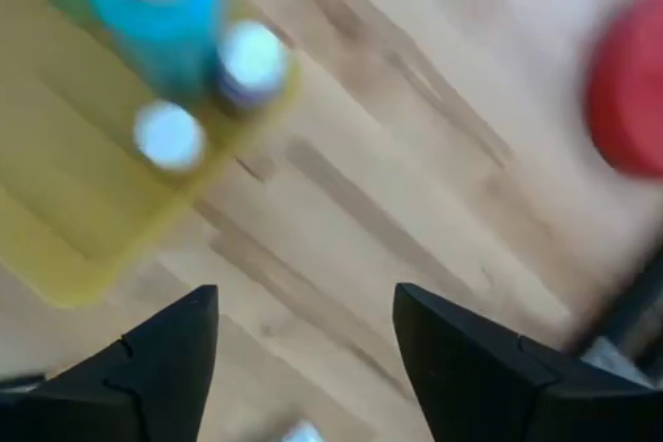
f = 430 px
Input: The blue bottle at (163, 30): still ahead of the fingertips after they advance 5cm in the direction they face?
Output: yep
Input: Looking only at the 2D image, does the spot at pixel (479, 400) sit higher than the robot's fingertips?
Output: nope
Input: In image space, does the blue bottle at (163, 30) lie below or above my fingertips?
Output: above
